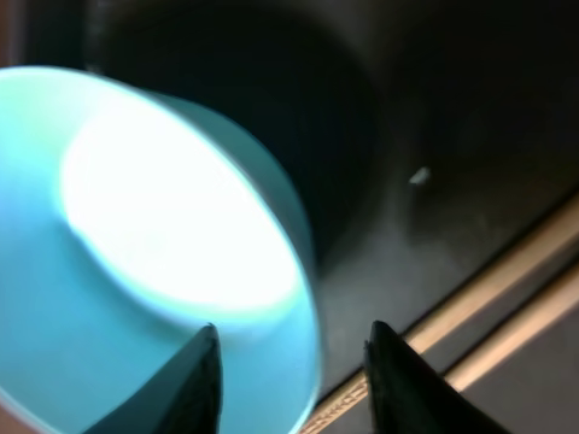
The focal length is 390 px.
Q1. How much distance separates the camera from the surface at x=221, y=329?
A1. Roughly 14.8 centimetres.

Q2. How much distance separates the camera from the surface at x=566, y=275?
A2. Roughly 11.4 centimetres.

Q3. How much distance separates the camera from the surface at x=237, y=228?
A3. Roughly 12.9 centimetres.

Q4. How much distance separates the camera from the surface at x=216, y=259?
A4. Roughly 13.6 centimetres.

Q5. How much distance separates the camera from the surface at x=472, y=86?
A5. Roughly 10.2 centimetres.

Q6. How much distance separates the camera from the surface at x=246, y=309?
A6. Roughly 14.3 centimetres.

